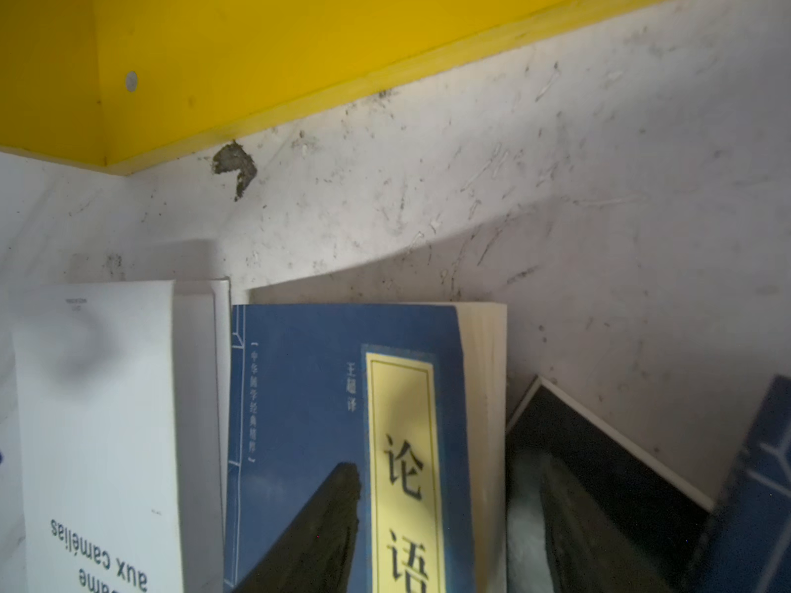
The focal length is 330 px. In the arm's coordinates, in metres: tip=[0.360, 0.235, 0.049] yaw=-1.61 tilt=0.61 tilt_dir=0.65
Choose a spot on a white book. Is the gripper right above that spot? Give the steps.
White book: pixel (123, 349)
Where the gripper would land: (442, 476)
Error right in the image ≈ -0.168 m
Error up in the image ≈ 0.021 m
Image right, in the arm's axes = (cos(yaw), sin(yaw)) = (cos(-1.61), sin(-1.61)) = (-0.039, -0.999)
Image up, in the arm's axes = (-sin(yaw), cos(yaw)) = (0.999, -0.039)
Move = error right × image right + error up × image up = -0.168 × (-0.039, -0.999) + 0.021 × (0.999, -0.039) = (0.028, 0.167) m
New position = tip + move = (0.360, 0.235) + (0.028, 0.167) = (0.388, 0.402) m
Distance to move = √(0.028² + 0.167²) = 0.169 m
Lined up (within 0.02 m)? 0.169 ≥ 0.02, so no
